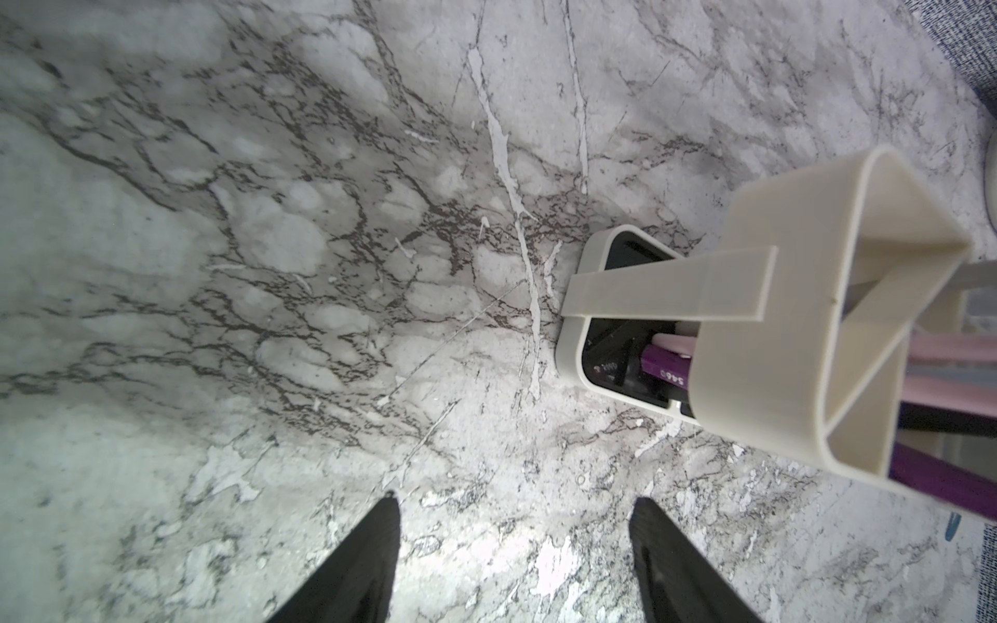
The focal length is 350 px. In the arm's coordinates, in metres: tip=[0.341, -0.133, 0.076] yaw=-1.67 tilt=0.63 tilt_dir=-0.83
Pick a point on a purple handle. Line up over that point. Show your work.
Purple handle: at (661, 368)
Spot straight below the gripper: (445, 438)
Error right in the picture: about 0.097 m
Error up in the picture: about 0.027 m
Picture right, in the arm's axes = (cos(yaw), sin(yaw)) = (cos(-1.67), sin(-1.67)) = (-0.099, -0.995)
Picture up, in the arm's axes = (-sin(yaw), cos(yaw)) = (0.995, -0.099)
Move = error right * picture right + error up * picture up = 0.097 * (-0.099, -0.995) + 0.027 * (0.995, -0.099) = (0.017, -0.099) m
Goal = tip + move = (0.341, -0.133) + (0.017, -0.099) = (0.358, -0.232) m
Length of the move = sqrt(0.017^2 + (-0.099)^2) = 0.100 m
Lined up already (within 0.02 m)? 0.100 >= 0.02, so no
